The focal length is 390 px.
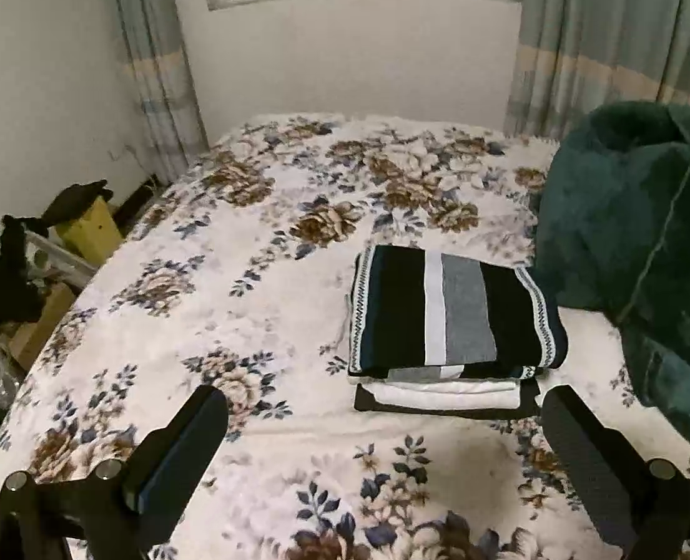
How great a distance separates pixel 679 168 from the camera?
57.1 cm

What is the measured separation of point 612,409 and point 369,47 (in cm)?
142.7

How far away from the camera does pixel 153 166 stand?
1930 mm

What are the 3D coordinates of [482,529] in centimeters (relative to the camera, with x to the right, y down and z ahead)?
(19.4, 37.5, 45.9)

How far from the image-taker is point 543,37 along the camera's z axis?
97.8 centimetres

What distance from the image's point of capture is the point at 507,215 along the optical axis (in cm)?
87.9

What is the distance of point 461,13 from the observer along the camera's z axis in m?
1.096

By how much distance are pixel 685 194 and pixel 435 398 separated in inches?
26.54

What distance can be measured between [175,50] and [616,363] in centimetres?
200.8

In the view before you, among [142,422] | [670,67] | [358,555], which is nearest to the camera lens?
[358,555]

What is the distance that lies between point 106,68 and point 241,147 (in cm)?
103.0

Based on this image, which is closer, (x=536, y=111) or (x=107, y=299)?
(x=107, y=299)

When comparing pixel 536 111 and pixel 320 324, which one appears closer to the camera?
pixel 320 324

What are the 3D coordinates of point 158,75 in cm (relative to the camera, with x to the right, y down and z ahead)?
(-92.4, -96.7, 150.4)

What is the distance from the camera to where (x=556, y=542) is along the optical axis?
1.373 feet

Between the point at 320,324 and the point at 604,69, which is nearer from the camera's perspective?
the point at 320,324

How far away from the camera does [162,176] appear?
195.2cm

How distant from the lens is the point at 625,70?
37.70 inches

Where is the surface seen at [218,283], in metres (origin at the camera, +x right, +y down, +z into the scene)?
(-0.282, 0.008, 0.828)

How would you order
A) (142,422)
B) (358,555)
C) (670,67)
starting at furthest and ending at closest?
1. (670,67)
2. (142,422)
3. (358,555)

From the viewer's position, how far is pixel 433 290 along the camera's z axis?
1.776 ft

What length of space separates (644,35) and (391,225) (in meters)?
1.162

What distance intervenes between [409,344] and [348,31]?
1.323m
